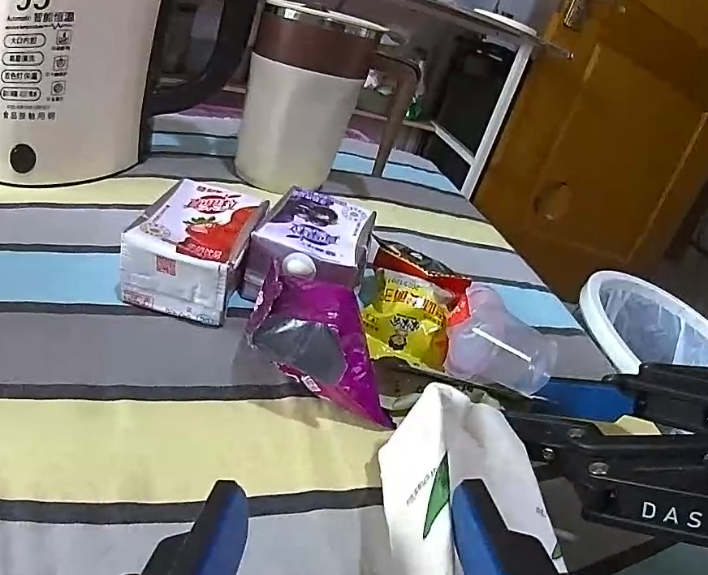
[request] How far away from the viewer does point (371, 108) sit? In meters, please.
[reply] 1.24 meters
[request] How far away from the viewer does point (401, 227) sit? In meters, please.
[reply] 0.37 meters
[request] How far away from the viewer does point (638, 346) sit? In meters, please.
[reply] 0.48 meters
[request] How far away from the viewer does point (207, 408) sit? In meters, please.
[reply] 0.18 meters
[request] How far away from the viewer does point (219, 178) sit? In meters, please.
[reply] 0.36 meters
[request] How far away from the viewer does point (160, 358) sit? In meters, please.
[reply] 0.19 meters
